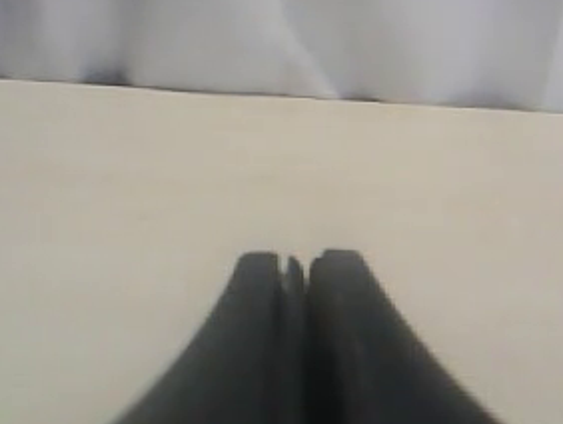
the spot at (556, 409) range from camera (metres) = 0.428
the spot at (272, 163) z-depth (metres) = 0.602
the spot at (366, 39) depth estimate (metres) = 0.661
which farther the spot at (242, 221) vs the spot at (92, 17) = spot at (92, 17)
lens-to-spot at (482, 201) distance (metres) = 0.574
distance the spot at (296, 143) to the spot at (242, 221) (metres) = 0.102
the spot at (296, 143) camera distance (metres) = 0.627
